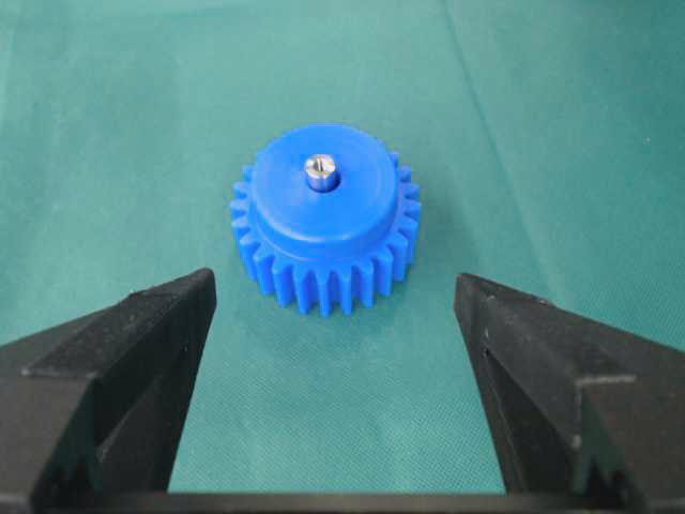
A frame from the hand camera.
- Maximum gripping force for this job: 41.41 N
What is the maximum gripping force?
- 41.41 N
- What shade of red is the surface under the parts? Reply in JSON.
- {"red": false, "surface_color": "green"}
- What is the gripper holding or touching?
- Nothing
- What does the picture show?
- A blue toothed gear with a metal pin at its centre sits on a green surface, with two dark gripper fingers in the foreground.
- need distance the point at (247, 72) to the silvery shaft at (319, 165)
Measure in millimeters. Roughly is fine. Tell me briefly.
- Looks like 121 millimeters.
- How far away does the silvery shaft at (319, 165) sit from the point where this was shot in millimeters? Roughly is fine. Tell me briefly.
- About 275 millimeters from the camera.
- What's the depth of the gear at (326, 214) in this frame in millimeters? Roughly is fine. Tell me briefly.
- Estimated at 269 millimeters.
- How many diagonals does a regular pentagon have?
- A regular pentagon has five diagonals.
